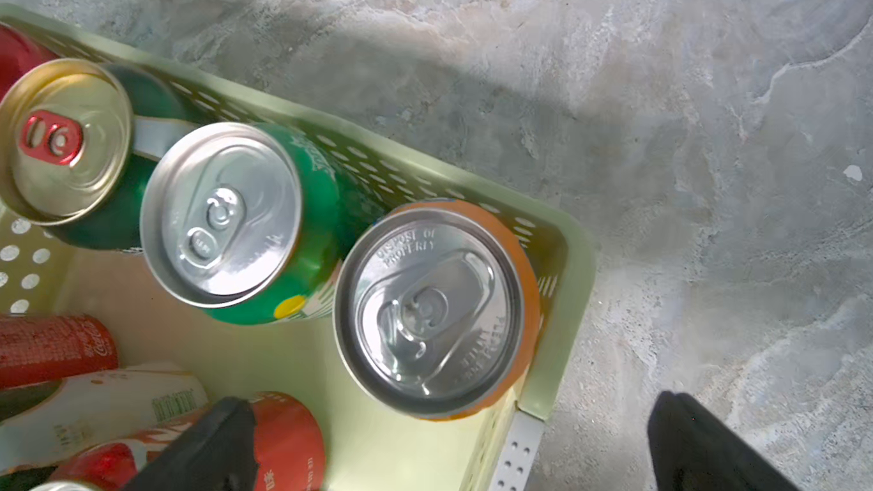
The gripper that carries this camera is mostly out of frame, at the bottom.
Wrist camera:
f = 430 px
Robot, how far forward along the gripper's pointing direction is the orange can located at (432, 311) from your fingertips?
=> 1.4 inches
